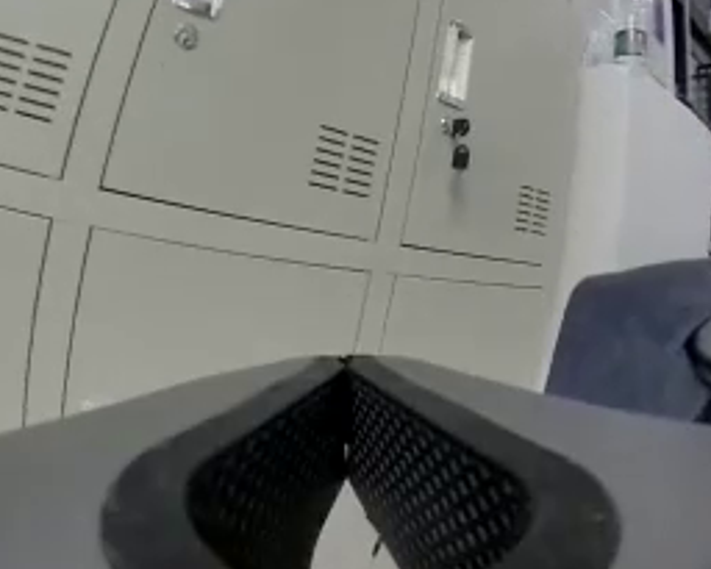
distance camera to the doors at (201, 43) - 0.303 metres
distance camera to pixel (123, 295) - 0.331 metres
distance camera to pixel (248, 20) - 0.315 metres
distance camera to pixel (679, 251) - 0.719 metres
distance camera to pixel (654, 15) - 0.727 metres
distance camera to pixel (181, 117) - 0.314 metres
